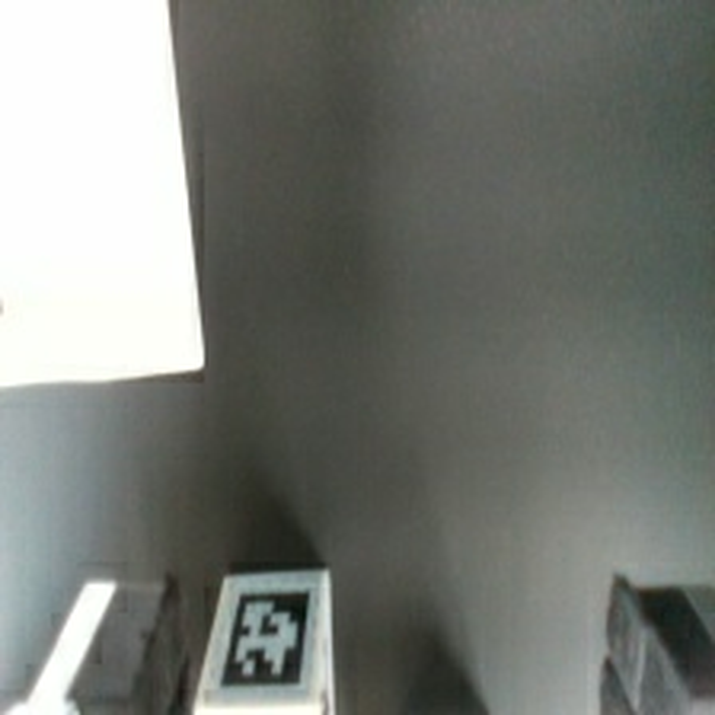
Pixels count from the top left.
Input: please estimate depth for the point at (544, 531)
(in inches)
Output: 5.8 in.
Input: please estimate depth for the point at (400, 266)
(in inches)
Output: 5.1 in.
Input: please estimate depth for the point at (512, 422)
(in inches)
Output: 5.5 in.
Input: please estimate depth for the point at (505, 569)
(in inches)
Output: 5.9 in.
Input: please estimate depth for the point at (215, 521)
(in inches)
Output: 5.7 in.
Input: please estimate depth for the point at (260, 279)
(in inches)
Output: 5.2 in.
